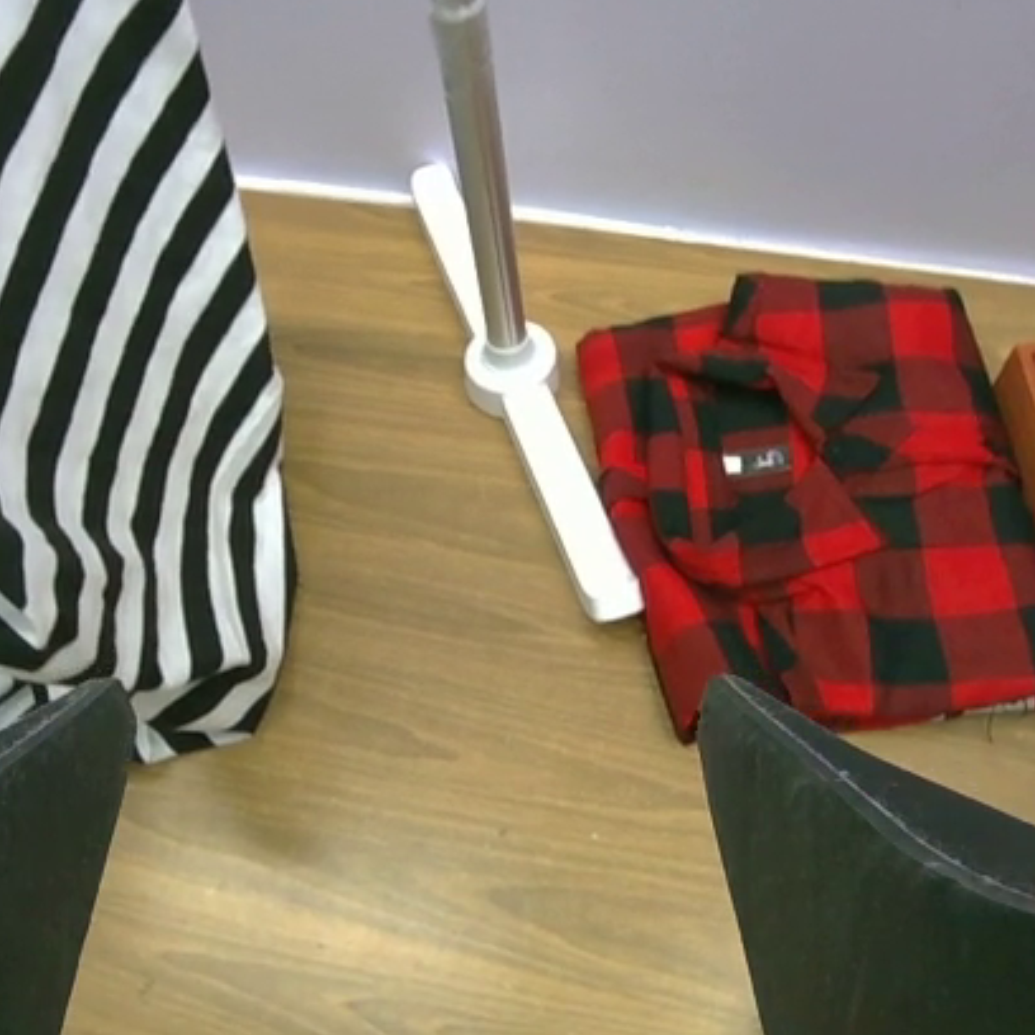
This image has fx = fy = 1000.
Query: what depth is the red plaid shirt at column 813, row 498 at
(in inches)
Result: The red plaid shirt at column 813, row 498 sits about 21.0 in away.
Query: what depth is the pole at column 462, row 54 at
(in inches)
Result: The pole at column 462, row 54 sits about 16.6 in away.
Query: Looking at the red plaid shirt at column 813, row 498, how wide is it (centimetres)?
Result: Just about 21.3 cm.
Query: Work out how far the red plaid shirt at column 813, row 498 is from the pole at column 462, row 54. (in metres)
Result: Best guess: 0.284 m.
